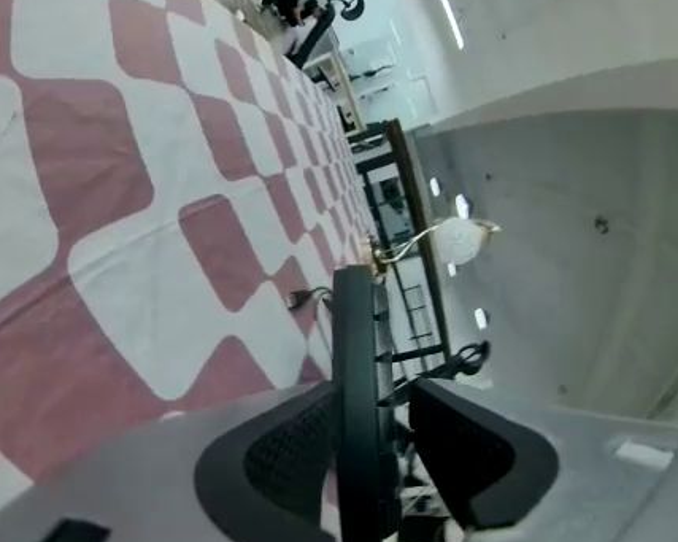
- What's the range from the camera to the surface at 327,267? A rough figure will do. Write numbers in words.
- Seventeen inches
- Out of the surface at 204,148 and the surface at 370,447, which is closer in?
- The surface at 370,447
- the camera and the surface at 418,210 less than 85 inches apart? Return a boolean.
- True
- camera distance: the surface at 385,104 less than the surface at 323,269? Return a boolean.
- False
- i need the depth for the surface at 162,328
A rough figure will do. Write numbers in words.
- Five inches
- Give an estimate of the distance between the surface at 385,104 and the surface at 323,269. A rough figure will do. Write numbers in words.
- Two hundred twenty-nine inches
